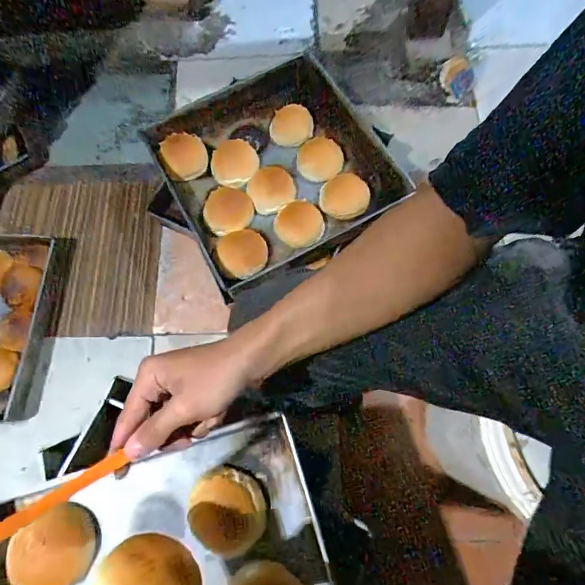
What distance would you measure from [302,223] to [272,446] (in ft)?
1.499

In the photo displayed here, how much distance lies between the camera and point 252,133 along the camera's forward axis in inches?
36.31

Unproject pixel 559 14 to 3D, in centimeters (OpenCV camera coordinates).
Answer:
(80.6, -84.3, 129.0)

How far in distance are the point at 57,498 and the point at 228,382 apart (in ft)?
0.483

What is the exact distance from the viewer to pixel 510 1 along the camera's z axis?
124.5cm

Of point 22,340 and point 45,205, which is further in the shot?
point 45,205

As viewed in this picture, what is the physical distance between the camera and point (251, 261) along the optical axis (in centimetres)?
84.6

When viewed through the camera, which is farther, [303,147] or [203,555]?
[303,147]

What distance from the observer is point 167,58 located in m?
1.135

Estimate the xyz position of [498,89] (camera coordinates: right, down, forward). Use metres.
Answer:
(0.553, -0.546, 1.141)

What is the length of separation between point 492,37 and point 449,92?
10.05 inches

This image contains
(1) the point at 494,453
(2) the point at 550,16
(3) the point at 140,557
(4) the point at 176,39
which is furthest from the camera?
(2) the point at 550,16

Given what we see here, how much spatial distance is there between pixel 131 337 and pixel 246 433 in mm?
454

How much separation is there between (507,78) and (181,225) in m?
0.978

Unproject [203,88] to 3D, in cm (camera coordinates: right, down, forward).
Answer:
(-29.0, -66.0, 133.1)

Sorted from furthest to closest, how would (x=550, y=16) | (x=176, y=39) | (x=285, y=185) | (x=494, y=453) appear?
(x=550, y=16) → (x=176, y=39) → (x=285, y=185) → (x=494, y=453)

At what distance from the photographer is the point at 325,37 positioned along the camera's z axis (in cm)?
115.8

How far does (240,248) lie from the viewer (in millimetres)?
829

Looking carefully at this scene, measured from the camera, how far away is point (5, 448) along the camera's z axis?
0.824 metres

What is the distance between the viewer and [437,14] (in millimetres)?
1110

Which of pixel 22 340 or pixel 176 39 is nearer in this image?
pixel 22 340

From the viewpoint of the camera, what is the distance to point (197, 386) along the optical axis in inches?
12.31

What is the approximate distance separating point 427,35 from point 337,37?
0.241 meters
